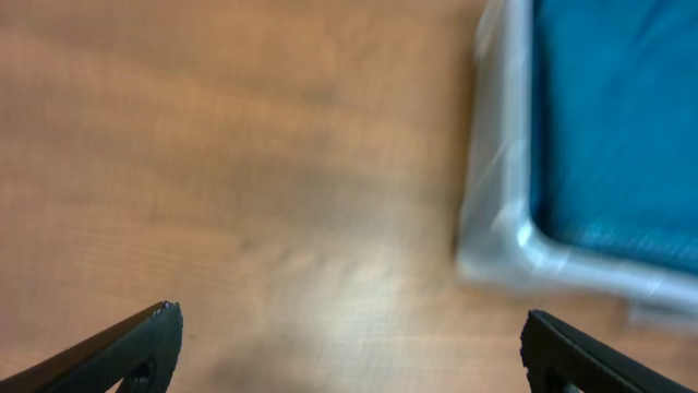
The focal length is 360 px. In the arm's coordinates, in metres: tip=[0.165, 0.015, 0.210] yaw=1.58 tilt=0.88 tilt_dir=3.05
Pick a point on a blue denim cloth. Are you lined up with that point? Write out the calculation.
Blue denim cloth: pixel (614, 192)
Going straight down, the gripper lands at: (315, 343)
Offset right in the picture ≈ 0.199 m
Offset up in the picture ≈ 0.097 m
Picture right, in the arm's axes = (cos(yaw), sin(yaw)) = (cos(1.58), sin(1.58)) = (-0.009, 1.000)
Picture up, in the arm's axes = (-sin(yaw), cos(yaw)) = (-1.000, -0.009)
Move = offset right × picture right + offset up × picture up = 0.199 × (-0.009, 1.000) + 0.097 × (-1.000, -0.009) = (-0.099, 0.198) m
New position = tip + move = (0.165, 0.015) + (-0.099, 0.198) = (0.066, 0.213) m
Distance to move = √((-0.099)² + 0.198²) = 0.221 m
Lined up (within 0.02 m)? 0.221 ≥ 0.02, so no
